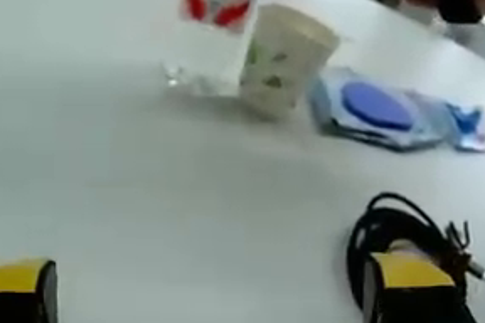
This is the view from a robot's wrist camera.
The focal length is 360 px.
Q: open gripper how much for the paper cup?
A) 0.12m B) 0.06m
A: B
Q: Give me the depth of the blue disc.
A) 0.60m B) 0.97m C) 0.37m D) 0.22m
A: C
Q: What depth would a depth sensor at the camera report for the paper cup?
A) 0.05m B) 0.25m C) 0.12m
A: B
